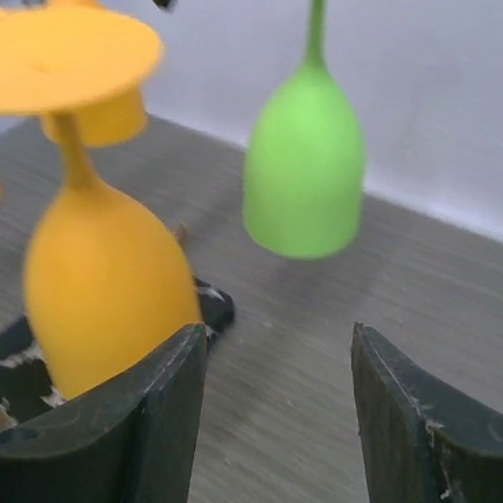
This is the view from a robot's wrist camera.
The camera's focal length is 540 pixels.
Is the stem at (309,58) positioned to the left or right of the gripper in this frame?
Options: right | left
right

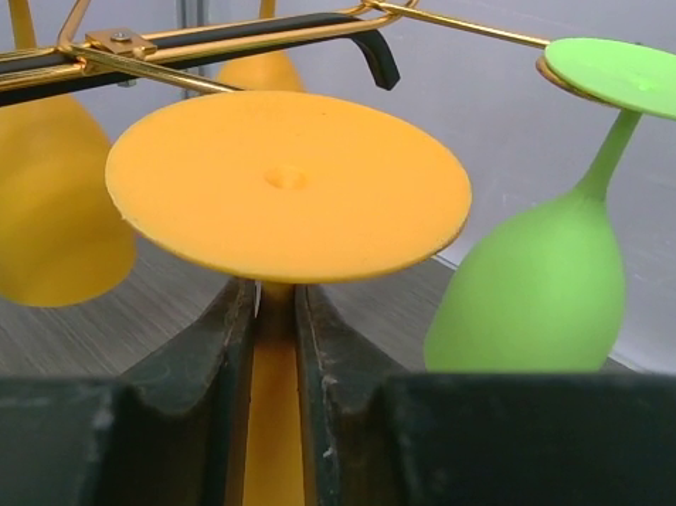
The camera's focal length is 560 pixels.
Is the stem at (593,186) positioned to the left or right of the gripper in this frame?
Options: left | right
right

